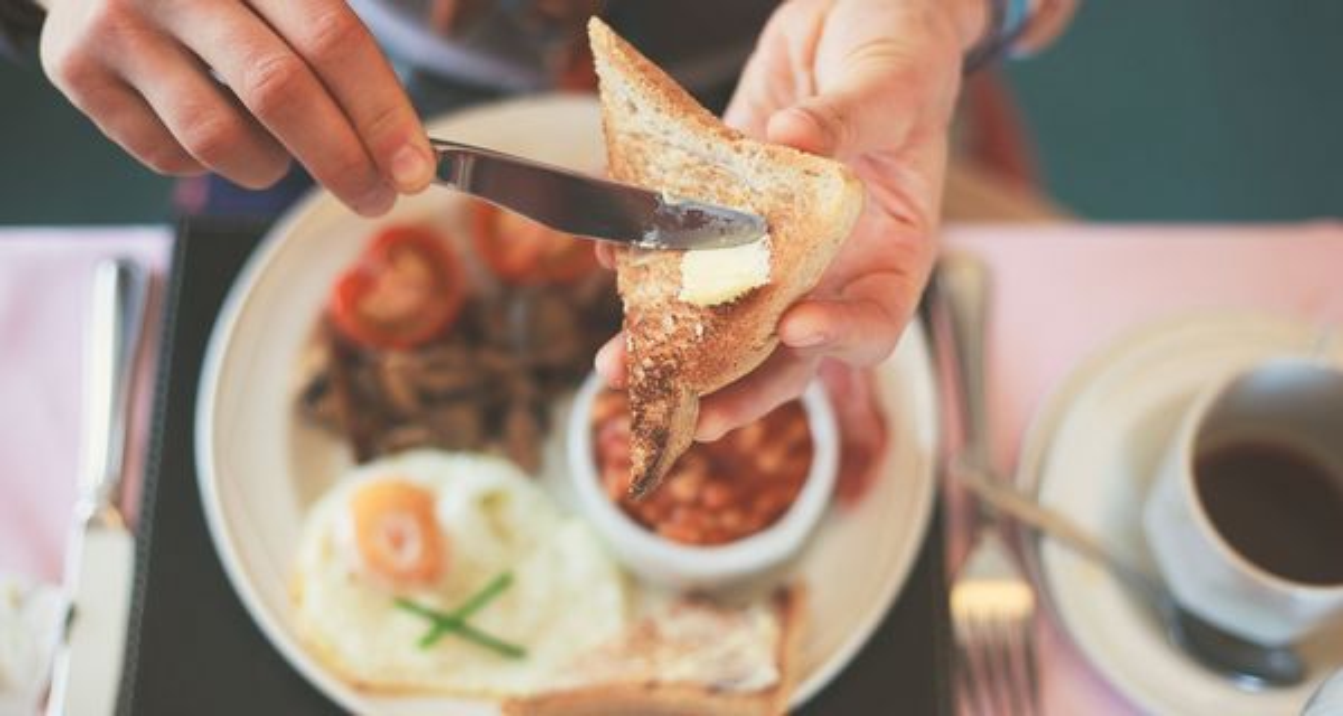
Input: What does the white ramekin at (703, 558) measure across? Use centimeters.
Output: 8.6 cm
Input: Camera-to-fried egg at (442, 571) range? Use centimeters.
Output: 66.8 cm
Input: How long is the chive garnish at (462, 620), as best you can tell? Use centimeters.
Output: 4.7 cm
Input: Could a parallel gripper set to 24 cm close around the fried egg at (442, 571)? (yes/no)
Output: yes
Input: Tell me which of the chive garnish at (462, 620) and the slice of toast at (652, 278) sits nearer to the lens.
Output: the slice of toast
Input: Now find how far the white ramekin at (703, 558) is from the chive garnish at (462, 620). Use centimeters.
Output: 8.9 cm
